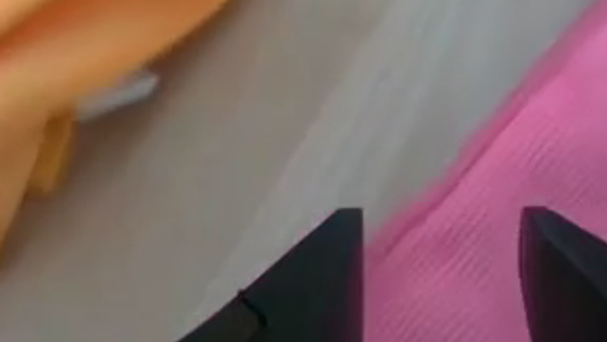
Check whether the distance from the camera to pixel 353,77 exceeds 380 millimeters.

No

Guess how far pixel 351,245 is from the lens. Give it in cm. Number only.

9

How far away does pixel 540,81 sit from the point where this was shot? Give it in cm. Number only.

15

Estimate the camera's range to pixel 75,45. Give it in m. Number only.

0.16

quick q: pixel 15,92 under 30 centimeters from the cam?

Yes

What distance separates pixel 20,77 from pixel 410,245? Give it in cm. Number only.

9

